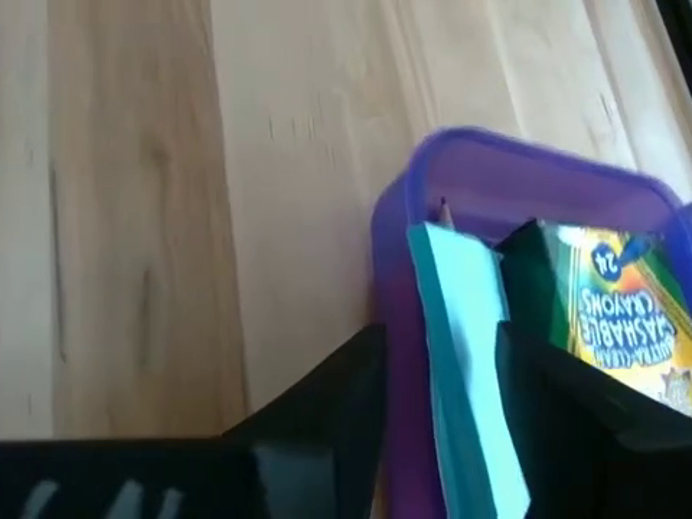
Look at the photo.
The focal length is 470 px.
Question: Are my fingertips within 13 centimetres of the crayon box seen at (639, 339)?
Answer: Yep

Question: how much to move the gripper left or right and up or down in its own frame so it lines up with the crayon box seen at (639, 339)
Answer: Right 7.2 centimetres, down 2.8 centimetres

